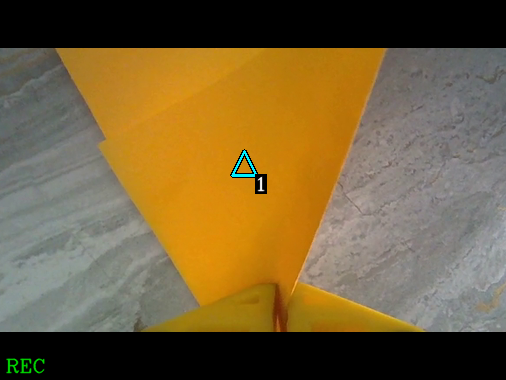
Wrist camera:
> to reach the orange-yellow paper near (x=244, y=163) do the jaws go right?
No.
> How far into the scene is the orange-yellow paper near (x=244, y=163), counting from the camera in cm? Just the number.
10.0
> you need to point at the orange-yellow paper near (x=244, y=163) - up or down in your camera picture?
up
